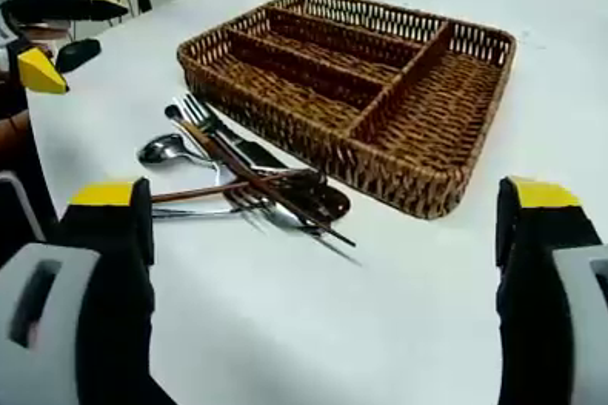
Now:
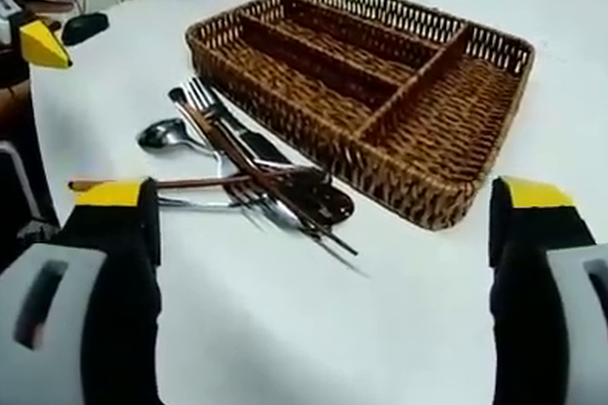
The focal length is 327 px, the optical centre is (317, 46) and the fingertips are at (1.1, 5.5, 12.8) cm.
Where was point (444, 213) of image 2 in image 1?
[437, 201]
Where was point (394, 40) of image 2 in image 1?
[378, 43]
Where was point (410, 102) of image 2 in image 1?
[396, 100]
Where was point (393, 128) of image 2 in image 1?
[382, 126]
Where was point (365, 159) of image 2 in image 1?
[356, 156]
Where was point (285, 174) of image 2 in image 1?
[282, 178]
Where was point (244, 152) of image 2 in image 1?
[241, 160]
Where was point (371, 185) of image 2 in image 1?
[365, 181]
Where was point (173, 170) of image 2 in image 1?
[173, 182]
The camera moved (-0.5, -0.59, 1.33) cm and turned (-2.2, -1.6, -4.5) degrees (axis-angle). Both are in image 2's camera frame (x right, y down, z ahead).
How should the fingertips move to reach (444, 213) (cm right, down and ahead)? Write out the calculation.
Match in image 1: (437, 201)
Lens distortion: too large to triangulate
Depth by eye ≈ 19.2 cm
Right of the camera ≈ 8.7 cm
Down from the camera ≈ 11.5 cm
Offset = (right, down, depth) − fingertips = (8.7, 11.5, 19.2) − (1.1, 5.5, 12.8) = (7.6, 6.0, 6.4) cm
Between the fingers? no
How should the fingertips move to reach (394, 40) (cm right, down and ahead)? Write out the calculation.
Match in image 1: (378, 43)
Lens distortion: small
With the camera's turn undone = (378, 43) rotated by (2.2, 1.6, 4.5) degrees = (388, 36)
Parallax in x = 388 − 394 = -6 px, too small to triangulate
Depth by eye ≈ 37.3 cm
Right of the camera ≈ 9.0 cm
Down from the camera ≈ -0.7 cm
Offset = (right, down, depth) − fingertips = (9.0, -0.7, 37.3) − (1.1, 5.5, 12.8) = (7.9, -6.2, 24.5) cm
Between the fingers? no
